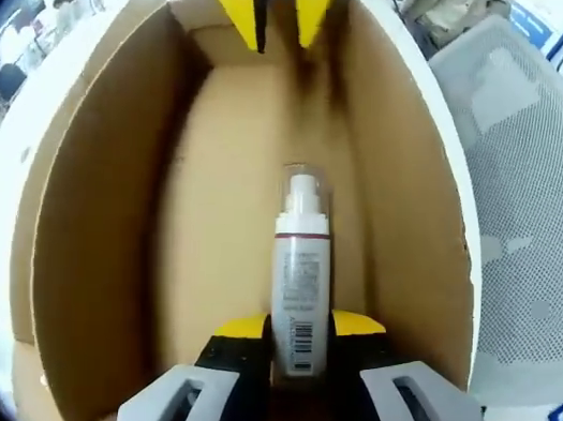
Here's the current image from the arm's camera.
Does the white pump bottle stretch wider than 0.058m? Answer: no
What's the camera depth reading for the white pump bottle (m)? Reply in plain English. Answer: Somewhere near 0.101m.
